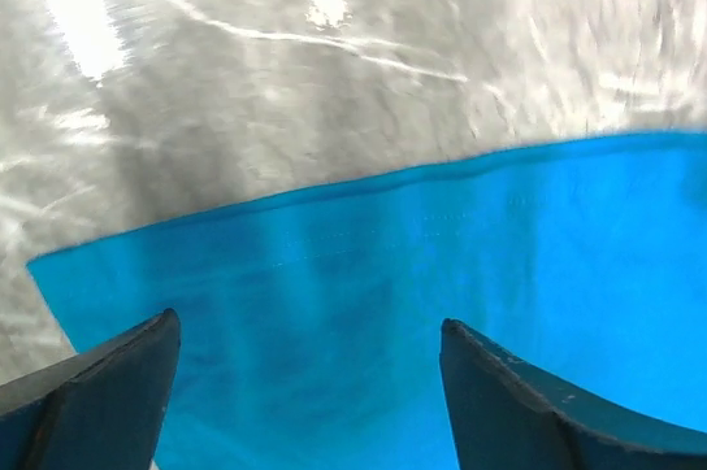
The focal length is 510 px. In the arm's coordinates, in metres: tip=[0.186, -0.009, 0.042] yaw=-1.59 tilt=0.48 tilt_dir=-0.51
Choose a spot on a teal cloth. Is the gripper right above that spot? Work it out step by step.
Teal cloth: at (588, 253)
Spot straight below the gripper: (288, 272)
Error right in the picture: about 0.119 m
Error up in the picture: about -0.002 m
Picture right, in the arm's axes = (cos(yaw), sin(yaw)) = (cos(-1.59), sin(-1.59)) = (-0.019, -1.000)
Picture up, in the arm's axes = (-sin(yaw), cos(yaw)) = (1.000, -0.019)
Move = error right * picture right + error up * picture up = 0.119 * (-0.019, -1.000) + (-0.002) * (1.000, -0.019) = (-0.004, -0.119) m
Target = tip + move = (0.186, -0.009) + (-0.004, -0.119) = (0.182, -0.128) m
Length of the move = sqrt((-0.004)^2 + (-0.119)^2) = 0.119 m
Lined up (within 0.02 m)? 0.119 >= 0.02, so no
